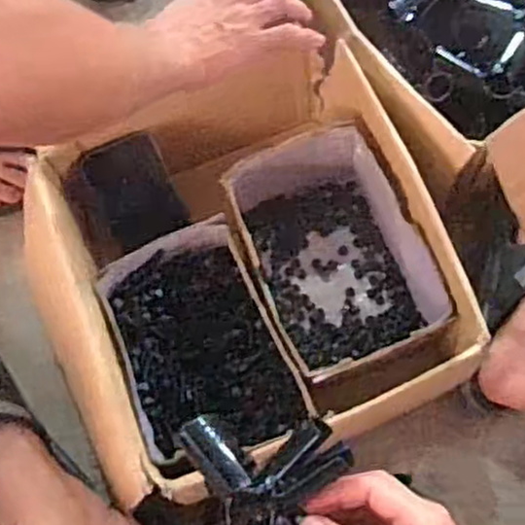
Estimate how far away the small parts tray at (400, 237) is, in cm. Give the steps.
Edge pixels: (295, 135), (413, 407)
Actual size ≈ 27.5 cm
Size in the image = sqrt((413 - 295)^2 + (407 - 135)^2) = 296 px
Focal length ≈ 730 px
Distance = focal length * actual size / size in the image = 730 * 27.5 / 296 = 67.8 cm
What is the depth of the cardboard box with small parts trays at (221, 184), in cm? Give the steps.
Edge pixels: (54, 359), (435, 204)
Actual size ≈ 37.3 cm
Size in the image = sqrt((435 - 54)^2 + (359 - 204)^2) = 411 px
Distance = focal length * actual size / size in the image = 730 * 37.3 / 411 = 66.3 cm
